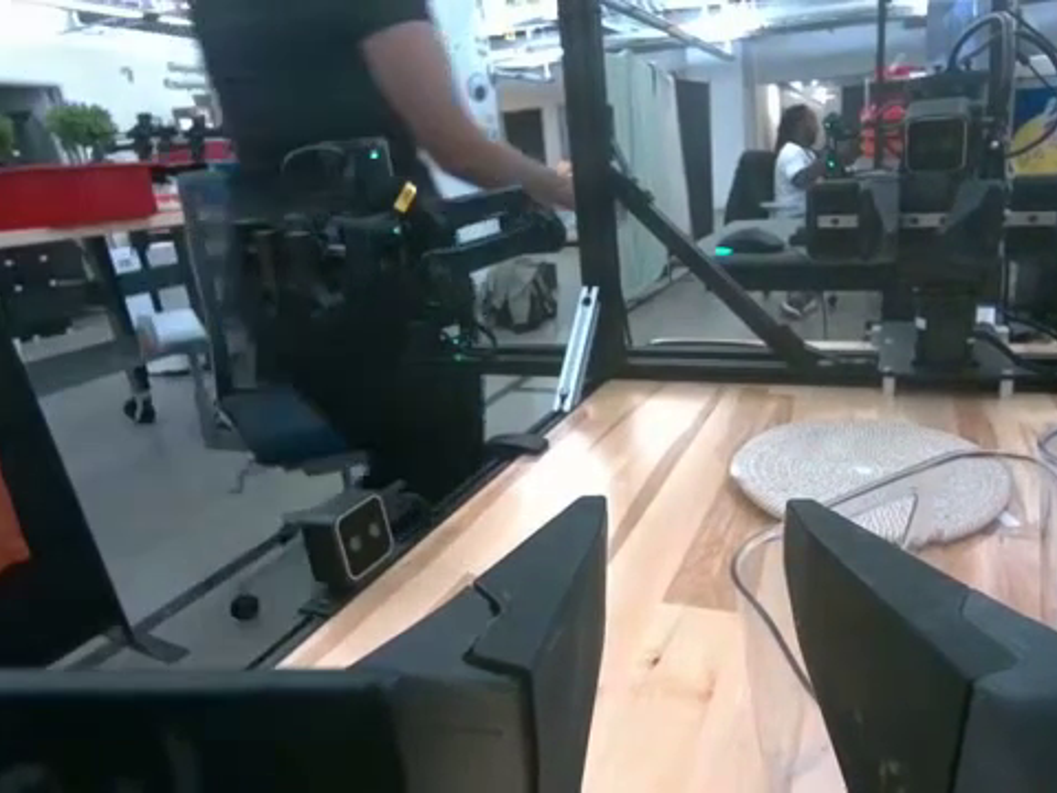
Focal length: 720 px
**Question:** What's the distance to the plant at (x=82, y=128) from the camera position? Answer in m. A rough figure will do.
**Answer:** 2.5

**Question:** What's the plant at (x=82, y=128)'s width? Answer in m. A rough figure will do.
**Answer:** 0.2

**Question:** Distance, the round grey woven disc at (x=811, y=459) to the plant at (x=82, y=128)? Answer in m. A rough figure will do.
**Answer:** 3.0

